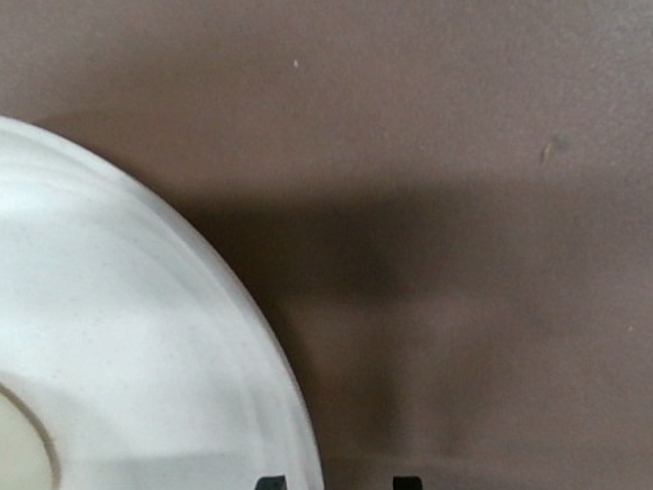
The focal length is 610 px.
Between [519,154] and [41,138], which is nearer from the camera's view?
[519,154]

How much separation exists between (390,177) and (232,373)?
6.9 cm

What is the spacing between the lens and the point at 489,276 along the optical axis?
0.14 metres

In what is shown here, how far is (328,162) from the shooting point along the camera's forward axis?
0.493 ft

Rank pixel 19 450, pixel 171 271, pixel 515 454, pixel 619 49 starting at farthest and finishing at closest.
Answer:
pixel 19 450 → pixel 171 271 → pixel 515 454 → pixel 619 49

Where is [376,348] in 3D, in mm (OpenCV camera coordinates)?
(13, 27, 154)

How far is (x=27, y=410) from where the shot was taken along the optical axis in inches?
7.84

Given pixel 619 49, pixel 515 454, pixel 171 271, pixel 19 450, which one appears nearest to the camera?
pixel 619 49

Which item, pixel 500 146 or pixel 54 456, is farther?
pixel 54 456

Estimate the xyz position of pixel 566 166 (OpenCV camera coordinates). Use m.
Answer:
(0.053, -0.017, 0.132)

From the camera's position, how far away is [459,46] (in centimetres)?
13.5

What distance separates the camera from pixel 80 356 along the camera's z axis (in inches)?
7.32

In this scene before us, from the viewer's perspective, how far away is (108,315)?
17.8 centimetres

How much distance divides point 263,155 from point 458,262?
0.06 meters

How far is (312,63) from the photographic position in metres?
0.15

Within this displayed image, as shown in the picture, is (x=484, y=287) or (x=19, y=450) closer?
(x=484, y=287)

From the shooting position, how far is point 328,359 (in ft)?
0.52

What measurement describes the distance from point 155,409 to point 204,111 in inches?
3.41

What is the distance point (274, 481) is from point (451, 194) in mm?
86

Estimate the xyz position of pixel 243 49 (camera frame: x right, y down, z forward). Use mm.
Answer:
(-20, -47, 153)

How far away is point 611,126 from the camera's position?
0.417 ft

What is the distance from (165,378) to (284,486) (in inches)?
1.88
